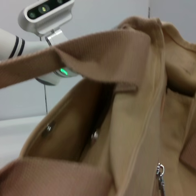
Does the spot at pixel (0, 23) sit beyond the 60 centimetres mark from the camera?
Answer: Yes.
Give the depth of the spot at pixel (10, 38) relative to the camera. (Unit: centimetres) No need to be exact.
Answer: Roughly 49 centimetres from the viewpoint.
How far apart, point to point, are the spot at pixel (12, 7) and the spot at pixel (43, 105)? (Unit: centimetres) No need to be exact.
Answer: roughly 34 centimetres
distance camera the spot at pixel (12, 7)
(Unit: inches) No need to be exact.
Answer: 31 inches or so.
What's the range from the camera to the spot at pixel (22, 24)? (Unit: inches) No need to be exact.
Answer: It's roughly 15 inches from the lens.
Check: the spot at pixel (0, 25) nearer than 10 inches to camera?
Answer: No.
